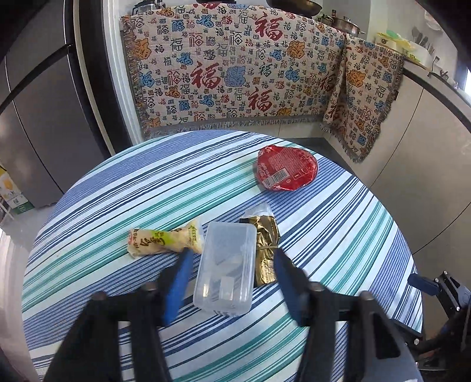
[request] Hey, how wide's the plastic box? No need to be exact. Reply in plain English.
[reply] Approximately 0.03 m.
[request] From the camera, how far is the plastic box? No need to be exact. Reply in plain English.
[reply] Approximately 0.09 m.
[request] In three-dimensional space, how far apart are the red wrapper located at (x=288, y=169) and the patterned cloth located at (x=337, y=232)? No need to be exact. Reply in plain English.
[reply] It's about 0.11 m.
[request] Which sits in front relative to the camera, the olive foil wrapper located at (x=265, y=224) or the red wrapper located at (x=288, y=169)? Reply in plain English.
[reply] The olive foil wrapper is nearer.
